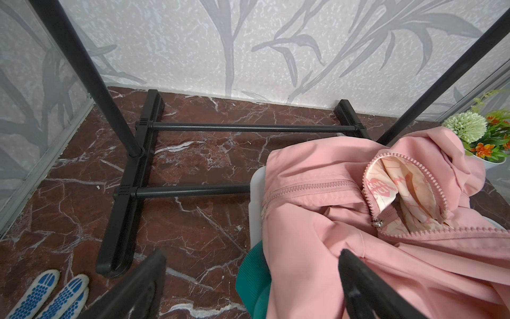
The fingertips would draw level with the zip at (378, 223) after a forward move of 9.1cm.
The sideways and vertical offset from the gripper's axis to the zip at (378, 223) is 14.4cm to the right and 6.8cm down.
